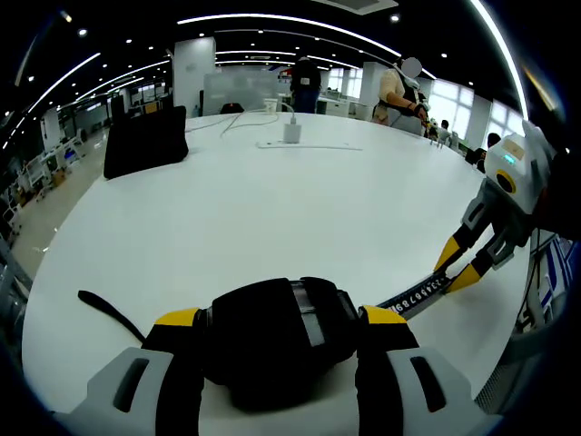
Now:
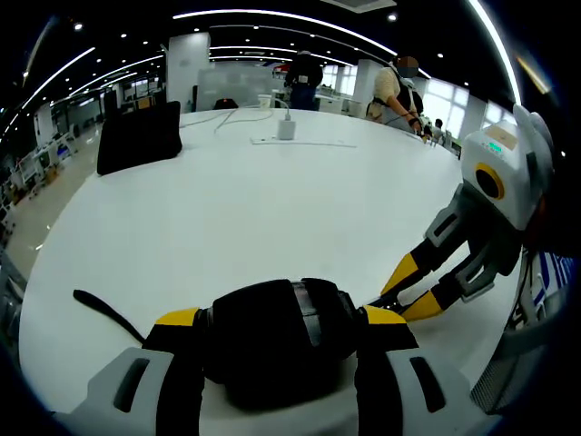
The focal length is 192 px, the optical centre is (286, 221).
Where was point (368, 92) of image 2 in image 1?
[374, 94]
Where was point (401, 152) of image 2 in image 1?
[408, 153]
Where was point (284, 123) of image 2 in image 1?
[290, 126]
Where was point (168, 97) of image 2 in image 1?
[175, 102]
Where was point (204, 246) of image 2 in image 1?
[209, 248]
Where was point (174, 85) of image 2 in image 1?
[181, 90]
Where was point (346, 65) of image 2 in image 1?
[351, 68]
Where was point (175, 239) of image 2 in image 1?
[181, 241]
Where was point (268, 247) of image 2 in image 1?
[272, 249]
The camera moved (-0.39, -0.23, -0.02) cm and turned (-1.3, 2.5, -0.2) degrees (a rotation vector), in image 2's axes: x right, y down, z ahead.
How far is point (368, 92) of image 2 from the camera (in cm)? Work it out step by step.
In image 1: (374, 94)
Lens distortion: too large to triangulate
Depth by eye: about 448.7 cm
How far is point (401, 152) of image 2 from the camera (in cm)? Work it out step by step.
In image 1: (408, 153)
Lens distortion: too large to triangulate
Depth by eye: about 59.7 cm
